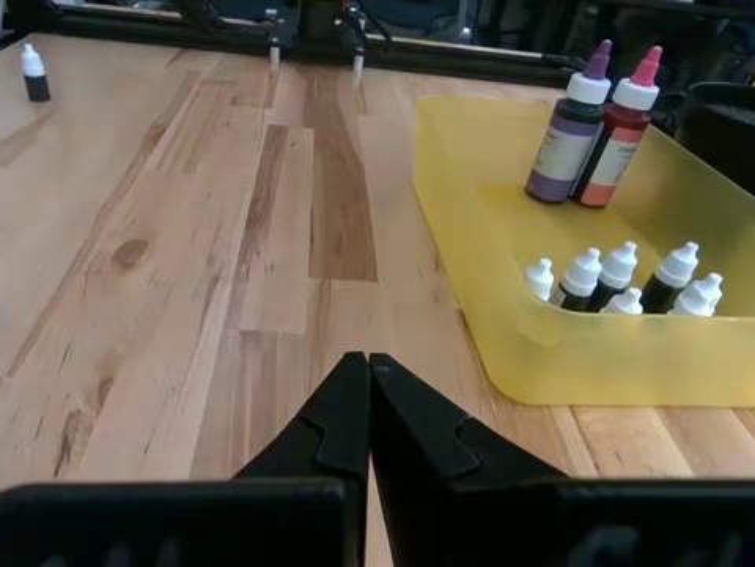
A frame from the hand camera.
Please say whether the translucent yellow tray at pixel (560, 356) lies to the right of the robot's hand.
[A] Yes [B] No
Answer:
A
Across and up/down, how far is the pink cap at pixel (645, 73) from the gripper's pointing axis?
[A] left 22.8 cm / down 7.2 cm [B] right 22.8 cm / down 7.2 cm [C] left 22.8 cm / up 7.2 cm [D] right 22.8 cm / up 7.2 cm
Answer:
D
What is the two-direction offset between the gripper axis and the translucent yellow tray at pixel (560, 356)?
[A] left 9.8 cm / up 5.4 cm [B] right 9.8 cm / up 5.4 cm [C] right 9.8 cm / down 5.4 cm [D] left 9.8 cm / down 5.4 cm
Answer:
C
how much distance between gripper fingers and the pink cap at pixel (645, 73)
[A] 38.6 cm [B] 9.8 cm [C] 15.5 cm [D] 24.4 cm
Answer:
A
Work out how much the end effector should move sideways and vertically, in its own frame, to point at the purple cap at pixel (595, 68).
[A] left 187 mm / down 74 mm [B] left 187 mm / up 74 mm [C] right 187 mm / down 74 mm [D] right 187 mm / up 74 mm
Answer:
D
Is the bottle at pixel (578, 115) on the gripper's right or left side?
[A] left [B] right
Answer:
B
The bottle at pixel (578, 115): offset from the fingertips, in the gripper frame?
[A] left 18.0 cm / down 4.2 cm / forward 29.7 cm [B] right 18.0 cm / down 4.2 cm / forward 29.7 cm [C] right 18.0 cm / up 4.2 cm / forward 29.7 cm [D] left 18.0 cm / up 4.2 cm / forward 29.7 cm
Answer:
C
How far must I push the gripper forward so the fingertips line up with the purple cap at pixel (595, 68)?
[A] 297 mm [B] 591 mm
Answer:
A
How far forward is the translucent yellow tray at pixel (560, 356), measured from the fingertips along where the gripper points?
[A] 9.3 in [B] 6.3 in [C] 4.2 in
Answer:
C
